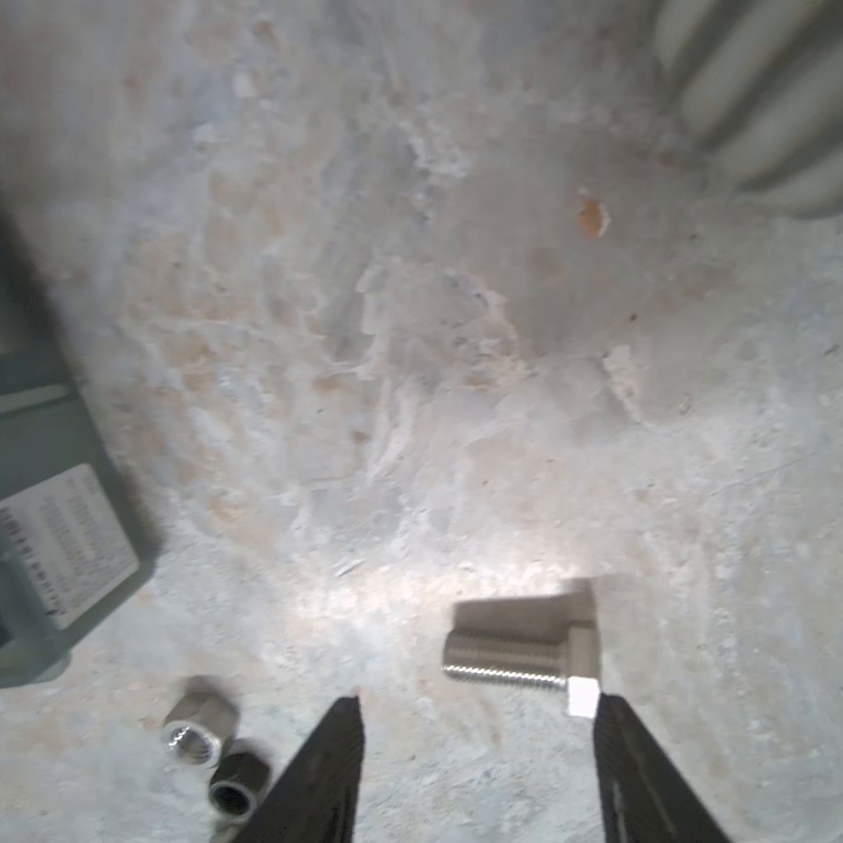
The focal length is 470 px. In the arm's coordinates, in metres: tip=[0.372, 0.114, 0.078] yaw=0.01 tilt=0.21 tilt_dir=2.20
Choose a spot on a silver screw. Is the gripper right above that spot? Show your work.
Silver screw: at (488, 659)
Spot straight below the gripper: (494, 560)
Offset right in the picture ~ -0.001 m
Offset up in the picture ~ -0.027 m
Picture right, in the arm's axes = (cos(yaw), sin(yaw)) = (cos(0.01), sin(0.01)) = (1.000, 0.010)
Picture up, in the arm's axes = (-sin(yaw), cos(yaw)) = (-0.010, 1.000)
Move = offset right * picture right + offset up * picture up = -0.001 * (1.000, 0.010) + (-0.027) * (-0.010, 1.000) = (-0.001, -0.027) m
New position = tip + move = (0.372, 0.114) + (-0.001, -0.027) = (0.371, 0.087) m
Distance to move = sqrt((-0.001)**2 + (-0.027)**2) = 0.027 m
Lined up (within 0.02 m)? 0.027 >= 0.02, so no
